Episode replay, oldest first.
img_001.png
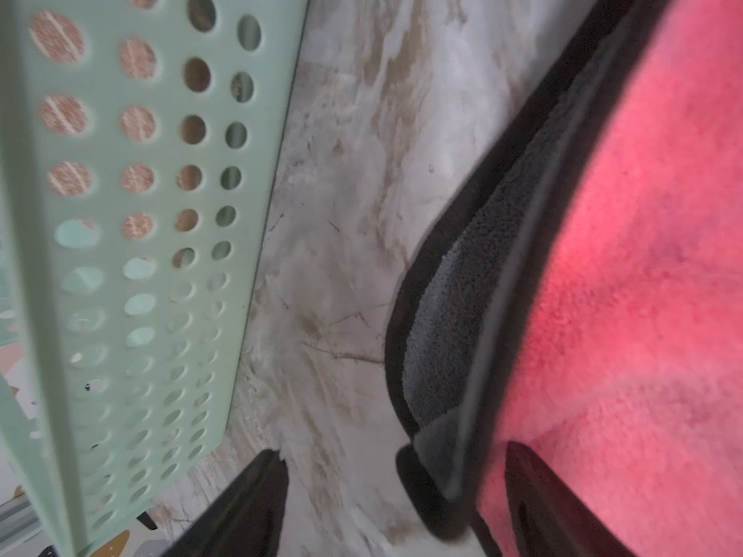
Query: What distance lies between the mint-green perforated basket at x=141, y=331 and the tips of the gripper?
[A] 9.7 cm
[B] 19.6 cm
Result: A
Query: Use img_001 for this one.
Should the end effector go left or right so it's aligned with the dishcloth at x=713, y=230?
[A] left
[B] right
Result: B
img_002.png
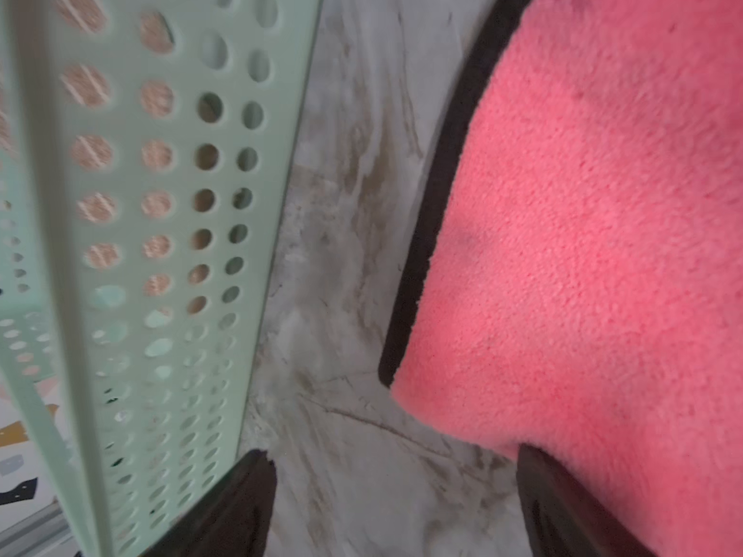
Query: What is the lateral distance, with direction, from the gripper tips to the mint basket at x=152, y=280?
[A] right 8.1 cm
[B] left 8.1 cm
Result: B
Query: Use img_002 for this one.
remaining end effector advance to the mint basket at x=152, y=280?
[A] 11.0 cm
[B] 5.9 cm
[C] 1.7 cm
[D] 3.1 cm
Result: D
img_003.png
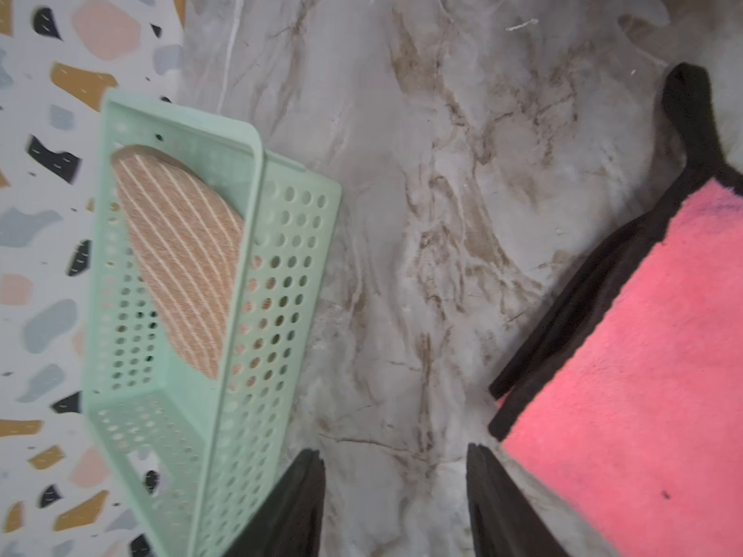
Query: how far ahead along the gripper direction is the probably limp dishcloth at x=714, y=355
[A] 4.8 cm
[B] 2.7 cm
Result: A
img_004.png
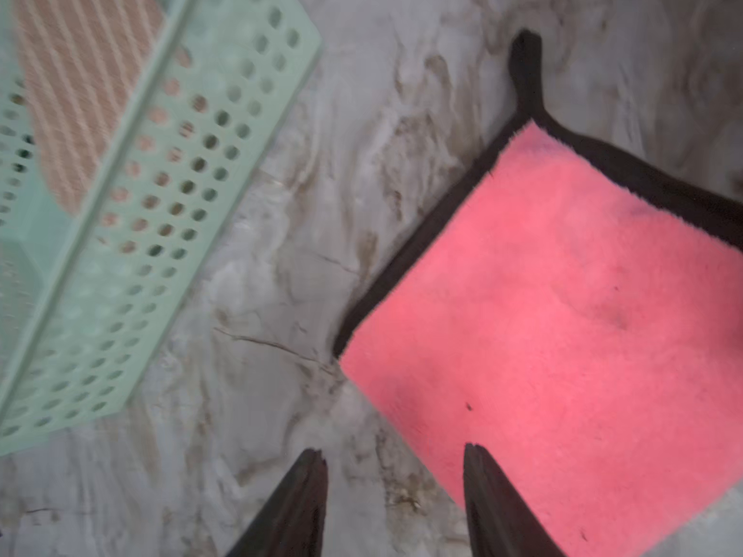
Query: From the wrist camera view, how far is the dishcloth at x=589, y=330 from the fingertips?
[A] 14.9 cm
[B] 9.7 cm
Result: B
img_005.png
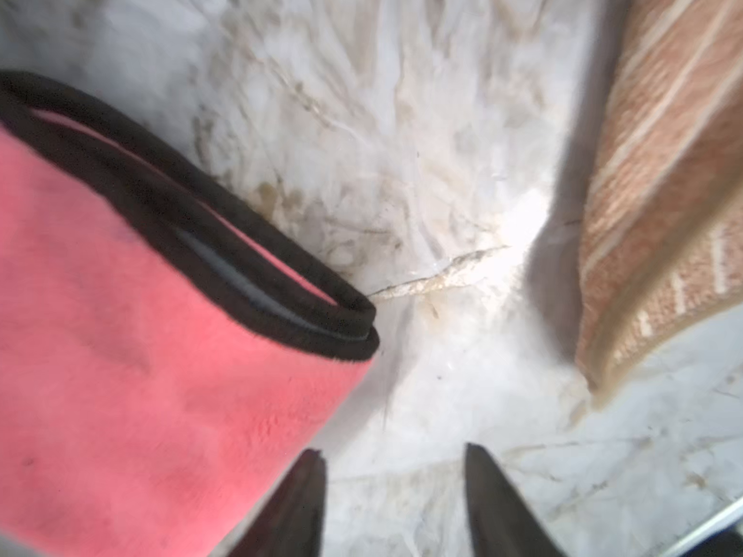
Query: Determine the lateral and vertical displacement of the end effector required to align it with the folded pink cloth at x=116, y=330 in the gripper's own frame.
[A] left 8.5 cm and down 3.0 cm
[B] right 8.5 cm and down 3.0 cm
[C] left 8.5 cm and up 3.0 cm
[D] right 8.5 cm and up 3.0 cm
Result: C
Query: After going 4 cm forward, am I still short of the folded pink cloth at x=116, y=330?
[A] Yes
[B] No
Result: B
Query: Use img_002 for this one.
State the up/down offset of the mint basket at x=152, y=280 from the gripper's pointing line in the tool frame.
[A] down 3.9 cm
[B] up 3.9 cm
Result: B
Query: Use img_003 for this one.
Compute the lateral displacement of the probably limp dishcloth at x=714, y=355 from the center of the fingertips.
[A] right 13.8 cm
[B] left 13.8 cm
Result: A
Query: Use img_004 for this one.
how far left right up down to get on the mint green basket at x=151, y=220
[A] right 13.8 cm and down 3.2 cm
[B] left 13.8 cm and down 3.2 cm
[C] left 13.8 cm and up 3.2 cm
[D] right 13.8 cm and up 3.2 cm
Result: C
